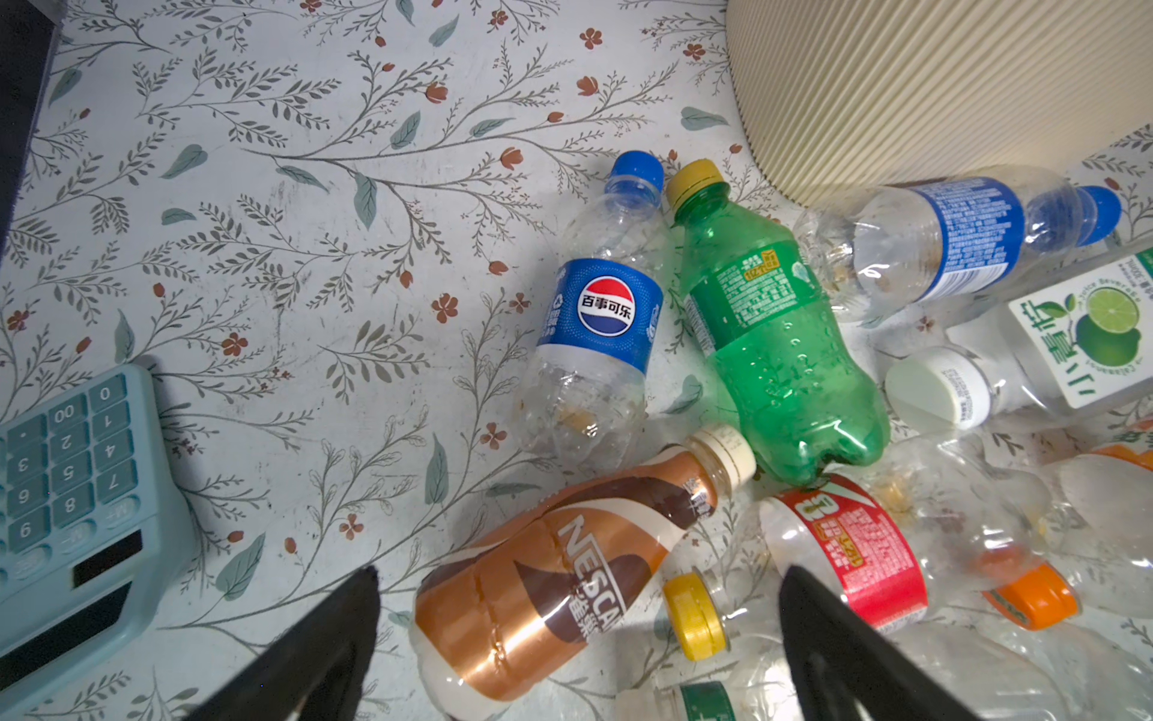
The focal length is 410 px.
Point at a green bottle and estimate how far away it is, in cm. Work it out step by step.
Position in the image: (811, 407)
Edges: (679, 172), (838, 461)
Size in pixels = sqrt((838 - 679)^2 + (461 - 172)^2) = 330 px
Real size ≈ 15.3 cm
Distance = focal length * real size / size in pixels = 410 * 15.3 / 330 = 19.0 cm
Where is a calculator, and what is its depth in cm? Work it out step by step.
Position in the image: (98, 542)
Edges: (97, 376), (97, 663)
Size in pixels = 663 - 376 = 287 px
Real size ≈ 14.1 cm
Distance = focal length * real size / size in pixels = 410 * 14.1 / 287 = 20.1 cm
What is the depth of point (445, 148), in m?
0.273
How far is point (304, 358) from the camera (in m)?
0.241
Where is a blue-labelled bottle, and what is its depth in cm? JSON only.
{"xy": [578, 404], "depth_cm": 17.1}
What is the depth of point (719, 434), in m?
0.200
